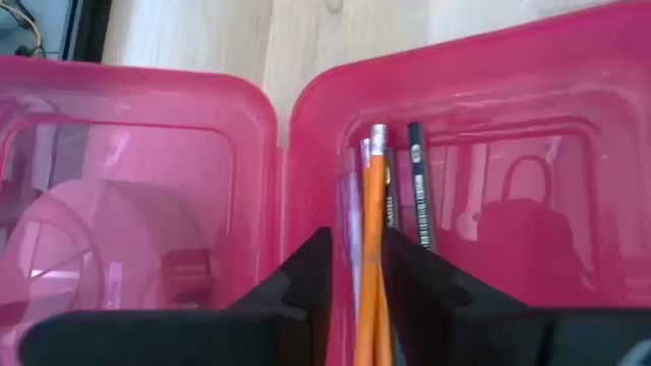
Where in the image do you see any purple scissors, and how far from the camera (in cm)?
I'd need a view that shows the purple scissors, and this one doesn't.
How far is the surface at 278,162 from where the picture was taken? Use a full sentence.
The distance from the camera to the surface at 278,162 comes out to 14.3 centimeters.
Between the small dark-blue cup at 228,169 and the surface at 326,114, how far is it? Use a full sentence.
This image doesn't seem to have a small dark-blue cup in it.
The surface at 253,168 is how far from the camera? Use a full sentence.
The surface at 253,168 has a depth from the camera of 14.8 centimeters.
